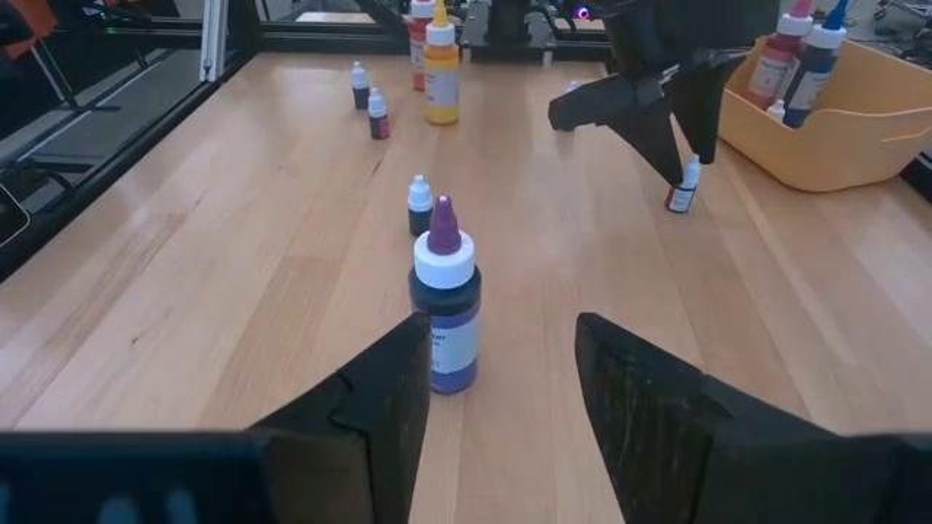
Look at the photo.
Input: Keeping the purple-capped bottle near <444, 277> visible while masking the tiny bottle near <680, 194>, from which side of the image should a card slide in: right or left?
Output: Right.
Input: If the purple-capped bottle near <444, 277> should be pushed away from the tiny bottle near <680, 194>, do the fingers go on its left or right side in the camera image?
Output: Right.
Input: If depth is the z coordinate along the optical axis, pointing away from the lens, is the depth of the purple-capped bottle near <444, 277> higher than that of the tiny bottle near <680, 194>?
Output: No.
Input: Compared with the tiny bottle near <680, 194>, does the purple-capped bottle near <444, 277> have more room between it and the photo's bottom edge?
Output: No.
